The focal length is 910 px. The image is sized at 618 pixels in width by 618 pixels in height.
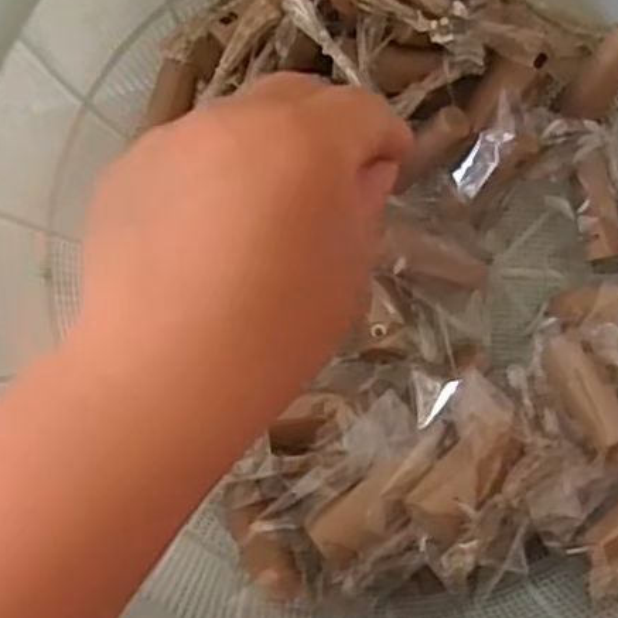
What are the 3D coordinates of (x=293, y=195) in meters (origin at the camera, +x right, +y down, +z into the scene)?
(-0.004, -0.028, 0.229)

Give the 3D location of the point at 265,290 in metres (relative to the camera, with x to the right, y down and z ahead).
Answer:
(-0.011, -0.005, 0.228)

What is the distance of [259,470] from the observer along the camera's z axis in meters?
0.343

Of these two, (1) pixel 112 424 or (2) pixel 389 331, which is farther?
(2) pixel 389 331

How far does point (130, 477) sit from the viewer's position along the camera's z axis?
219 mm

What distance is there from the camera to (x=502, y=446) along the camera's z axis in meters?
0.330

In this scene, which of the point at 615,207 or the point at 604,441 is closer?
the point at 604,441

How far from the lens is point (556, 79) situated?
415 mm

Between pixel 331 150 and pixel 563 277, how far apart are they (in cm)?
21.5

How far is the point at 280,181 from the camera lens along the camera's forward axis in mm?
228

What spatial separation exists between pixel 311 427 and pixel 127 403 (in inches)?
5.76

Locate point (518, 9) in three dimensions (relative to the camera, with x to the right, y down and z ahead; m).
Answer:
(0.094, -0.134, 0.400)

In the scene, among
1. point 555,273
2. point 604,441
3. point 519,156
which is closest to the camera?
point 604,441

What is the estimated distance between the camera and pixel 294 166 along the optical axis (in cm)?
22.9

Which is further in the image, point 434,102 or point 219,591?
point 434,102

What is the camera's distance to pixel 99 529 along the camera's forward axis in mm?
217

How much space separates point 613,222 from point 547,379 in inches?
3.52

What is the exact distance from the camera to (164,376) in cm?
22.1

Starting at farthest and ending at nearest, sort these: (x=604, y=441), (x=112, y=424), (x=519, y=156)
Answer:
(x=519, y=156) > (x=604, y=441) > (x=112, y=424)

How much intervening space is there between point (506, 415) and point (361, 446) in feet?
0.189

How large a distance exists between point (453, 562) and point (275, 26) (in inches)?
8.46

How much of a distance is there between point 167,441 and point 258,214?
60 millimetres

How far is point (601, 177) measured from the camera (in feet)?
1.328
